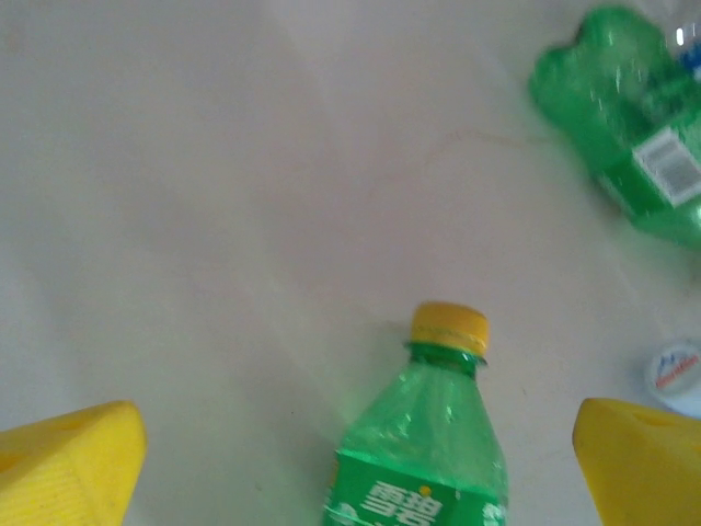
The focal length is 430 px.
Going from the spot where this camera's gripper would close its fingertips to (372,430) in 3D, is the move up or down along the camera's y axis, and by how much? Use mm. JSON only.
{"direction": "down", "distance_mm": 22}

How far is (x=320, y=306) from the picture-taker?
0.194 meters

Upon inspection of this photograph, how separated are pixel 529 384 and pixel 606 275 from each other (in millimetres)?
77

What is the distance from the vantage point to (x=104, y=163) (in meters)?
0.192

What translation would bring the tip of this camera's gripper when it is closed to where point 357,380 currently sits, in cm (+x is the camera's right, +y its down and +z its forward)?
(0.1, 1.7, 9.5)

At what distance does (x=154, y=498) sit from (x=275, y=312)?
83mm

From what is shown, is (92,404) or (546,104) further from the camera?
(546,104)

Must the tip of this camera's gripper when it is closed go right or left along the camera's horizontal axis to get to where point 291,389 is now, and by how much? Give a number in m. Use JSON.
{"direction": "left", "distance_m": 0.027}

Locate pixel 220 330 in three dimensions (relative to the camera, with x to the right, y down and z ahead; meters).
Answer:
(-0.055, 0.029, 0.183)

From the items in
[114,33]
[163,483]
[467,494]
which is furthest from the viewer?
[114,33]

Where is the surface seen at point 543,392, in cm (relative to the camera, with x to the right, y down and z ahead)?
(9.2, 6.2, 20.4)

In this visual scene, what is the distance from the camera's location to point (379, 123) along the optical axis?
22.7 cm

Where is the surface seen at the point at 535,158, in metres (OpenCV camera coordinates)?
(0.104, -0.059, 0.242)

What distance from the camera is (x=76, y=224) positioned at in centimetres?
18.3

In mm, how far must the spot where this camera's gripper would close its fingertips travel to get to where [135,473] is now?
49

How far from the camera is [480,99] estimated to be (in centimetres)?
24.5

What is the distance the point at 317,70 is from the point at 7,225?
0.526 feet

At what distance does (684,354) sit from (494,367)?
0.081 metres

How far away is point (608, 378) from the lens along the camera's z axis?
0.213m

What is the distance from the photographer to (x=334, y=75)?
0.230 meters

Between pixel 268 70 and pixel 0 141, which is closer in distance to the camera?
pixel 0 141

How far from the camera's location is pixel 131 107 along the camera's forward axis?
202 millimetres

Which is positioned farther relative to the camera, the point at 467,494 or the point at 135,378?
the point at 135,378

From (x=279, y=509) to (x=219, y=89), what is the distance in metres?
0.193

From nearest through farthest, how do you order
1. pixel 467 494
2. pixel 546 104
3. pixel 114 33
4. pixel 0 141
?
pixel 467 494 → pixel 0 141 → pixel 114 33 → pixel 546 104

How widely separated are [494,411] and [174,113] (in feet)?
0.675

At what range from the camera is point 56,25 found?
0.205m
